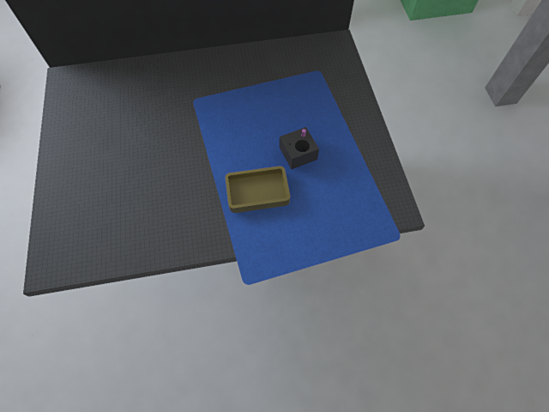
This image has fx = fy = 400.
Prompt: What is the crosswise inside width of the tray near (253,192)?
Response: 0.092 m

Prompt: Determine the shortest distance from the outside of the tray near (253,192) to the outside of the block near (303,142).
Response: 0.025 m

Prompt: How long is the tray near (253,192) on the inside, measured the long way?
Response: 0.147 m

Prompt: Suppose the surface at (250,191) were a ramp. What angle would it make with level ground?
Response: 0°

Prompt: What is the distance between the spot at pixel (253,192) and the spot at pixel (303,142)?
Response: 0.200 m

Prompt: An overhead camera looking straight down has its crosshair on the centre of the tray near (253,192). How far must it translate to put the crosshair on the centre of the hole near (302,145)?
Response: 0.168 m

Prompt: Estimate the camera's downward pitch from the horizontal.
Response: 63°

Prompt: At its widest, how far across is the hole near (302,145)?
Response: 0.041 m

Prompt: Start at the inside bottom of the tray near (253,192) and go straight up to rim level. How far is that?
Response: 0.021 m

